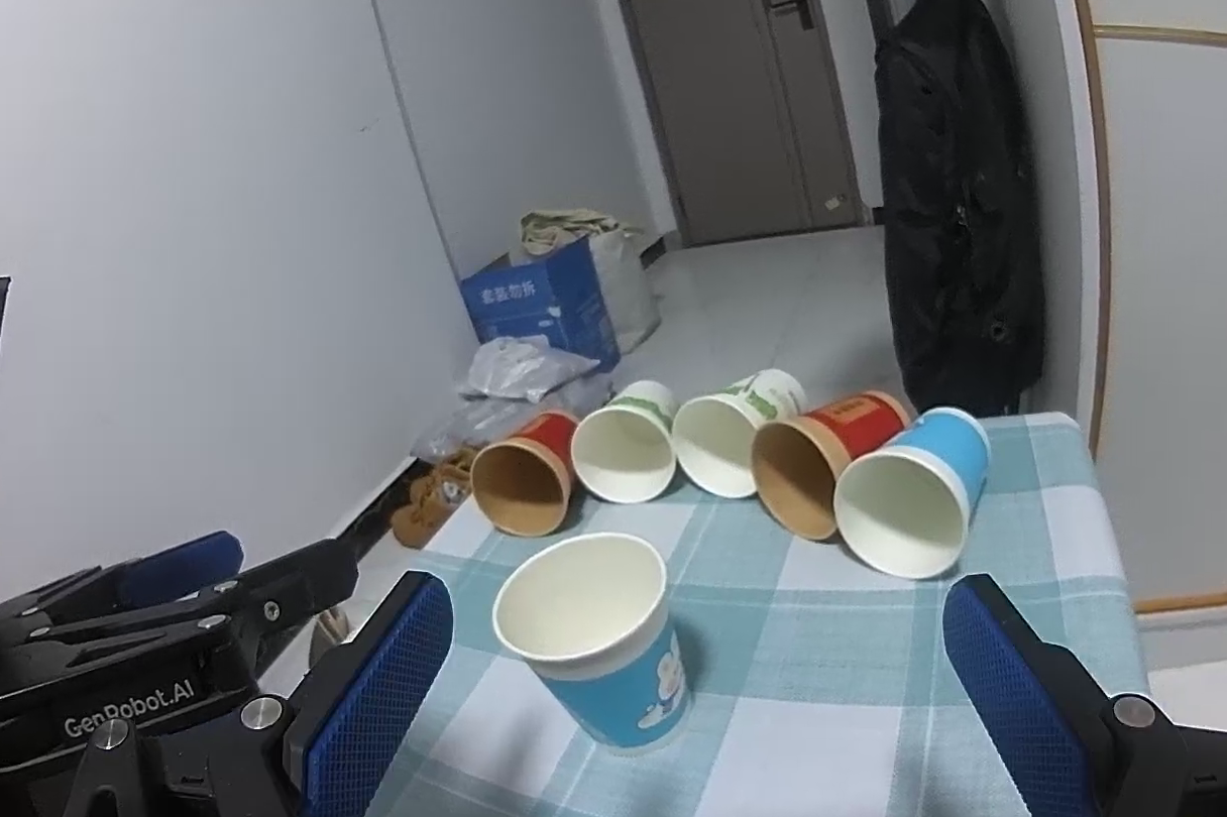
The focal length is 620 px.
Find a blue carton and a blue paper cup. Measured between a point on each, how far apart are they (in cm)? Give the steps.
Blue carton: at (552, 299), depth ~ 150.5 cm
Blue paper cup: at (580, 608), depth ~ 26.0 cm
Offset in the image plane ~ 46.6 cm
Depth offset = 150.5 - 26.0 = 124.5 cm
Straight-line distance = sqrt(offset in the image plane**2 + depth offset**2) = sqrt(46.6**2 + 124.5**2) = 132.9 cm
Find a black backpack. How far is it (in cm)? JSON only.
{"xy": [956, 148], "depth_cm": 49.5}
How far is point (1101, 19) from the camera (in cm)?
30.0
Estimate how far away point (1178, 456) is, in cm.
43.2
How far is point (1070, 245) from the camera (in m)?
0.422
